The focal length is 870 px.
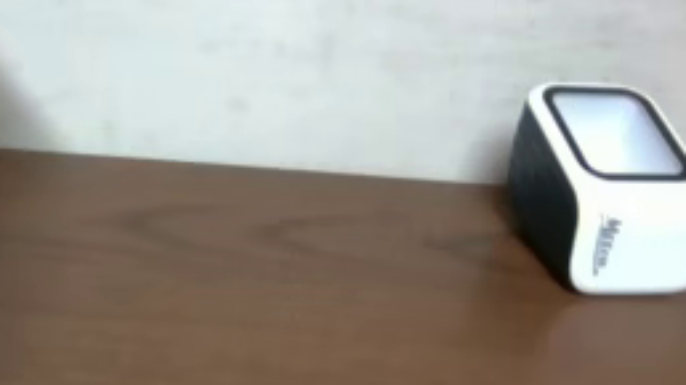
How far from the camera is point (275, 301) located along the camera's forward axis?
18.20 inches

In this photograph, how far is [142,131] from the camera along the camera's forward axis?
60.1 cm

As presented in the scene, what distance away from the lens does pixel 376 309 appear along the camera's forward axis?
1.540 ft

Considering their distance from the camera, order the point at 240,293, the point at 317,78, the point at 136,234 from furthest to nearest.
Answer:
the point at 317,78 → the point at 136,234 → the point at 240,293

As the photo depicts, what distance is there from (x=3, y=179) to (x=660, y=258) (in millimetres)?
406

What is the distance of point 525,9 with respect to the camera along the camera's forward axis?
60.3cm

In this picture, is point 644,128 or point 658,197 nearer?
point 658,197

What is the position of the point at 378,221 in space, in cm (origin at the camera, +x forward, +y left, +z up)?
(57.0, -2.1, -2.0)

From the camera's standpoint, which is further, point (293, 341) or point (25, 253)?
point (25, 253)

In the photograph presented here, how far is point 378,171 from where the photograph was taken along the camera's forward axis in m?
0.64

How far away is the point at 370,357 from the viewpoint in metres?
0.43

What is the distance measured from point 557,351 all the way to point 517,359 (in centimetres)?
2.4

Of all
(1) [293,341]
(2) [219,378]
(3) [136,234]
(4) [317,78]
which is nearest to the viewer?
(2) [219,378]

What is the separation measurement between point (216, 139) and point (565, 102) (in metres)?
0.23

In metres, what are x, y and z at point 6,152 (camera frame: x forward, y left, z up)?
(0.589, 0.237, 0.029)

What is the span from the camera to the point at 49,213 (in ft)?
1.69

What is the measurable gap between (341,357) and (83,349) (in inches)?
4.97

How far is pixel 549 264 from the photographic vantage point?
0.54 m

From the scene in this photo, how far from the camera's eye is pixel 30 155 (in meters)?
0.59

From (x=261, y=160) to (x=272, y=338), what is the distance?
215 mm

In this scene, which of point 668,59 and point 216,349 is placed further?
point 668,59

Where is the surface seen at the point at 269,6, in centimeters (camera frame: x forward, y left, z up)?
(57.7, 5.0, 11.9)

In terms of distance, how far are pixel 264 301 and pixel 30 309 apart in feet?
0.41
